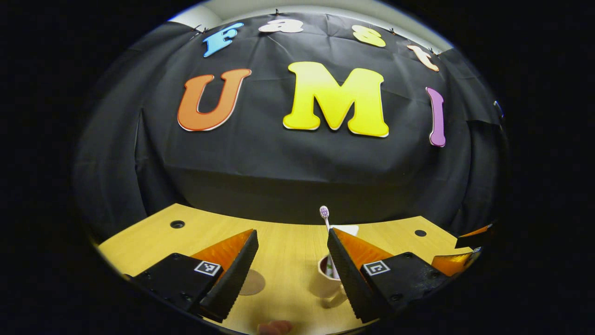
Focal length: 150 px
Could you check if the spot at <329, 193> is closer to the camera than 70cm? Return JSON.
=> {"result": true}
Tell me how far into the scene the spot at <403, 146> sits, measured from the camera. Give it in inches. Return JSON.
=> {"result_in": 17.5}
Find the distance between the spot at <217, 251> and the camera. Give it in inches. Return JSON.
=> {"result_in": 3.4}
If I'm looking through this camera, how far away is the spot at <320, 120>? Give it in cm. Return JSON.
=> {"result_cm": 43.8}
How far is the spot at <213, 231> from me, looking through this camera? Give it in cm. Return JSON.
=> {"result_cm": 36.9}
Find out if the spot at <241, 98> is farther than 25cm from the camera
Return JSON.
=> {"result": true}
